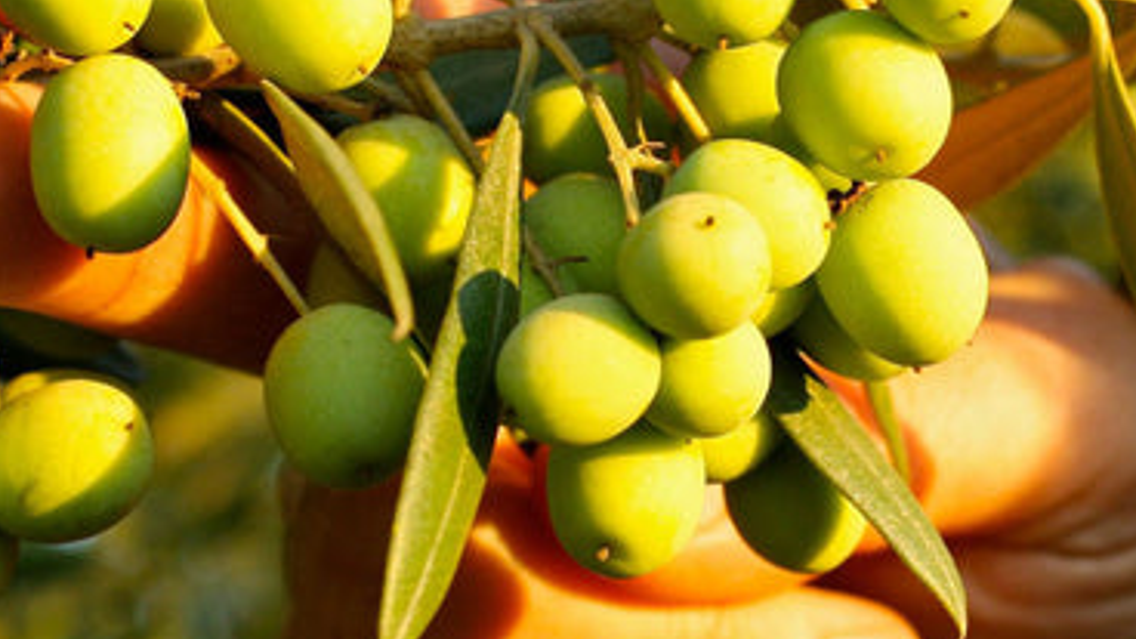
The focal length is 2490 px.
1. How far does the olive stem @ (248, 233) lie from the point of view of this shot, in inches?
10
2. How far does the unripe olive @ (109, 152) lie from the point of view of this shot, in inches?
9
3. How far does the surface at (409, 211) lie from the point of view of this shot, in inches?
9
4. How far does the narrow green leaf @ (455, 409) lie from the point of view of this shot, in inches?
9
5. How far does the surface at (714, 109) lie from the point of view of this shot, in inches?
10
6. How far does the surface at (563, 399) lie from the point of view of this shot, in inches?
8
